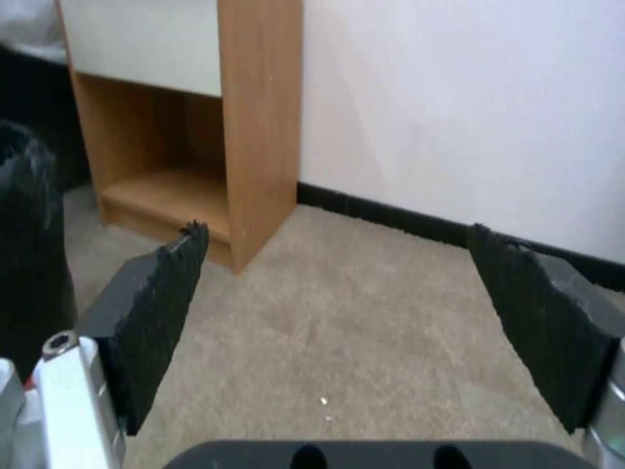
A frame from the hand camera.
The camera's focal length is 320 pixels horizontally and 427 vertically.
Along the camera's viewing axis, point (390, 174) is 80.1 cm out.
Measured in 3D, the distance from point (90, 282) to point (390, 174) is 68.6 cm.
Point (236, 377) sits 47.5 cm from the camera.
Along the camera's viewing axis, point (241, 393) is 45.5 cm out.
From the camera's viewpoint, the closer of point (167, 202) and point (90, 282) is point (90, 282).
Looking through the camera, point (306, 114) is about 83.2 cm away.
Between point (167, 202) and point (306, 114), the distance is 38.0 cm.
